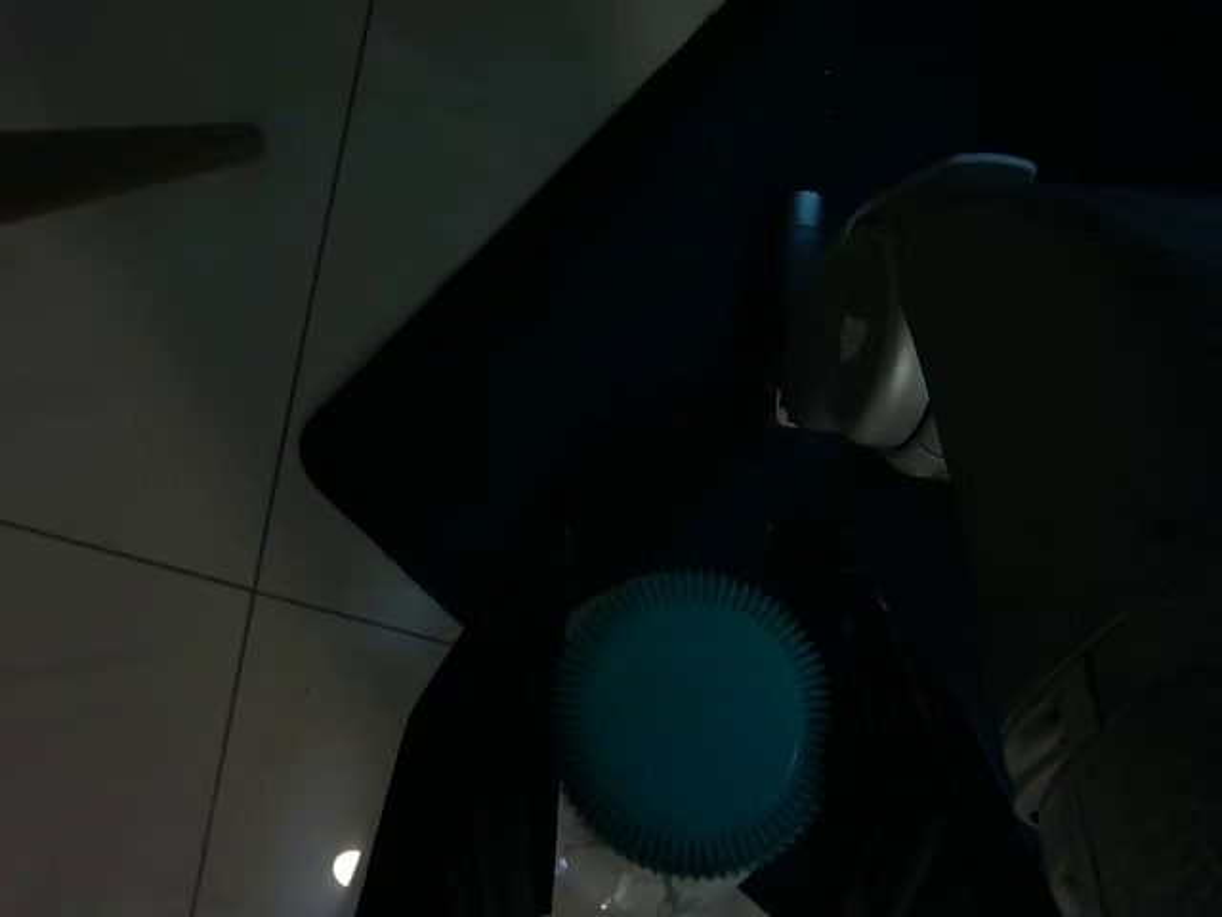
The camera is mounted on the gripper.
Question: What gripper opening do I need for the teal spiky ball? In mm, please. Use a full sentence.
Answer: Edge to edge, the teal spiky ball spans 27 mm.

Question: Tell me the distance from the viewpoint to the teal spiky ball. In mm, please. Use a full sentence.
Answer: The camera is separated from the teal spiky ball by 77 mm.

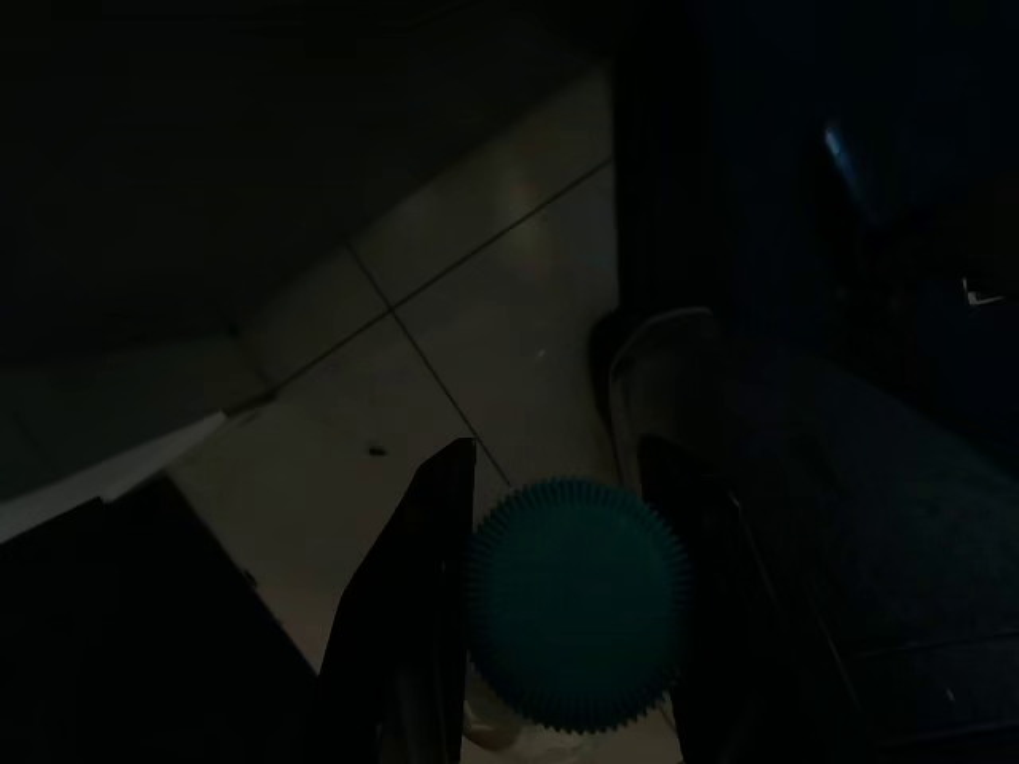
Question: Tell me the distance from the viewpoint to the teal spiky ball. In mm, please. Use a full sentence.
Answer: The camera is separated from the teal spiky ball by 78 mm.

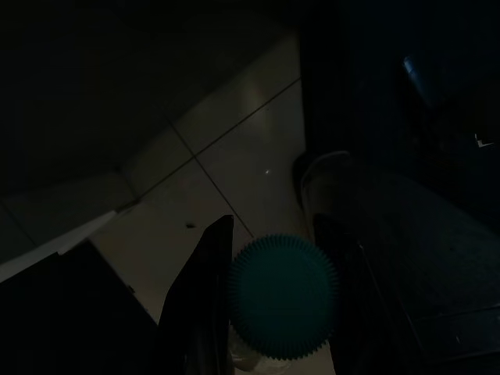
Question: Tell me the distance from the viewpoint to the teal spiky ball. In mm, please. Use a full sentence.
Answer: The camera is separated from the teal spiky ball by 73 mm.

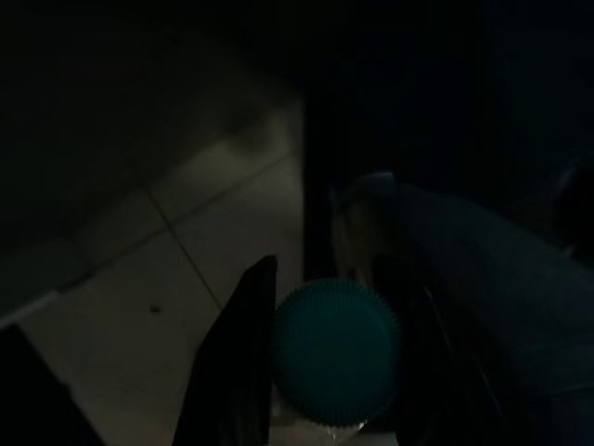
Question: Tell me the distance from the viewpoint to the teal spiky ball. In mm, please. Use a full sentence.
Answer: The camera is separated from the teal spiky ball by 78 mm.

